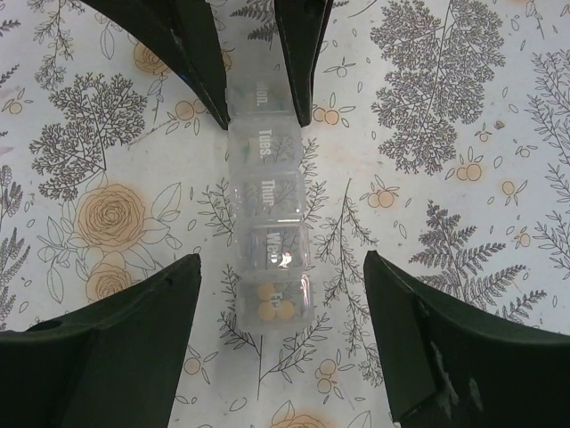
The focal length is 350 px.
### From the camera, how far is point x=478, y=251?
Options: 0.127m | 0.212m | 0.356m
0.212m

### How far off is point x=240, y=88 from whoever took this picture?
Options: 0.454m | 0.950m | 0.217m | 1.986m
0.217m

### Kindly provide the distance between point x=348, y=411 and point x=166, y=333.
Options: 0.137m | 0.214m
0.137m

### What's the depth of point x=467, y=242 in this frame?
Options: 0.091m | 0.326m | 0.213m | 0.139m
0.213m

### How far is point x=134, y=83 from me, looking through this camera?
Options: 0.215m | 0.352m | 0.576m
0.215m

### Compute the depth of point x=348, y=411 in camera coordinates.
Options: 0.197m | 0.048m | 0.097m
0.197m

